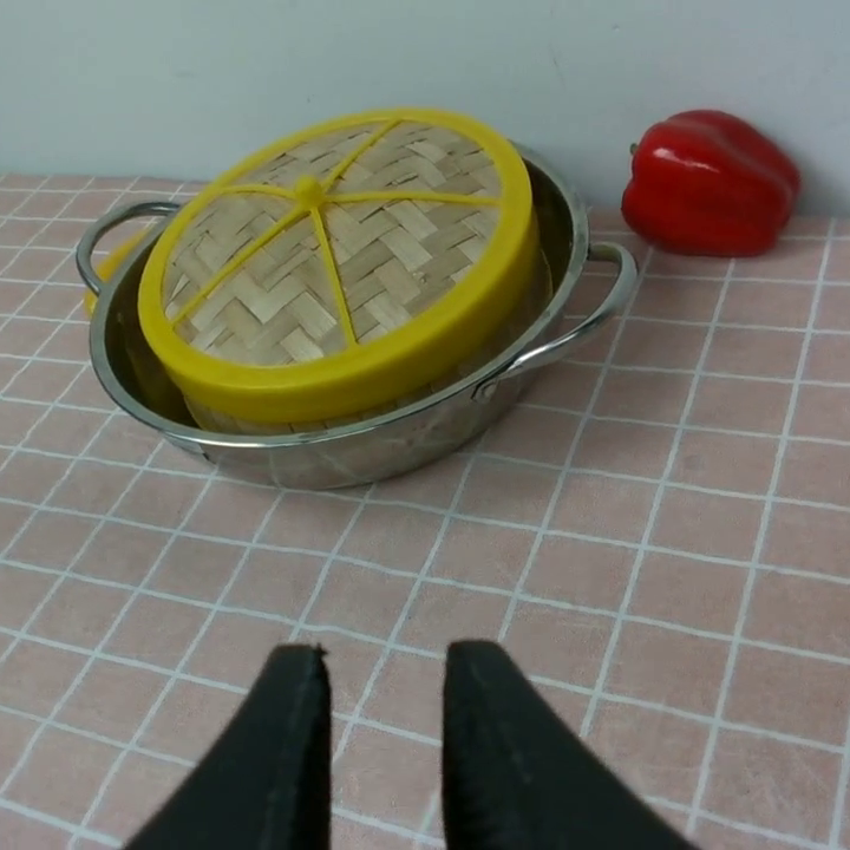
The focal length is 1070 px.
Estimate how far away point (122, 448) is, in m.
0.638
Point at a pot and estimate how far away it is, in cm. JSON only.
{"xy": [347, 456], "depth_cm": 51.8}
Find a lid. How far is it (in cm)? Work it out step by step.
Pixel: (341, 263)
Endpoints: (161, 359), (527, 176)
Apparent size = √((527 − 161)² + (359 − 176)²) = 409 px
Actual size ≈ 21.2 cm
Distance = focal length × actual size / apparent size = 1070 × 21.2 / 409 = 55.5 cm
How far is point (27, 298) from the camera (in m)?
0.791
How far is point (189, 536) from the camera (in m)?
0.571
